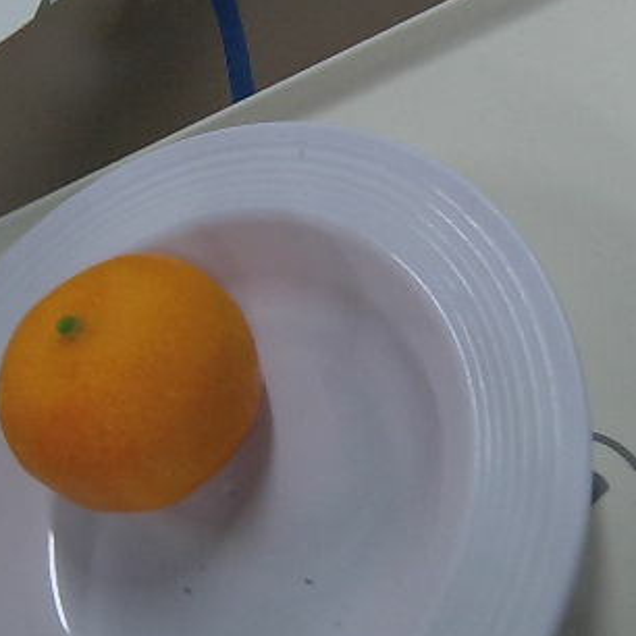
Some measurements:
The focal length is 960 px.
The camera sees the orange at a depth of 0.235 m.
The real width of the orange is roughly 0.067 m.
